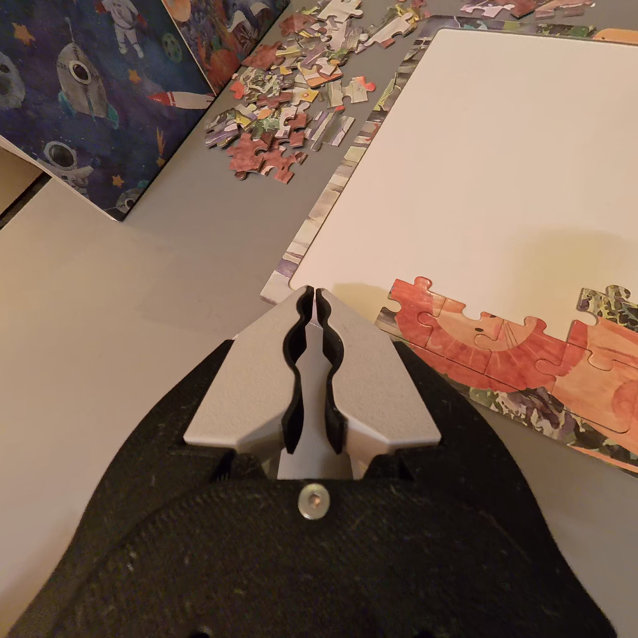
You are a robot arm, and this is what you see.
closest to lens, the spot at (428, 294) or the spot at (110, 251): The spot at (428, 294)
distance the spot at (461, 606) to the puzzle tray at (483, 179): 8.5 in
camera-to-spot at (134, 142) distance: 8.3 in
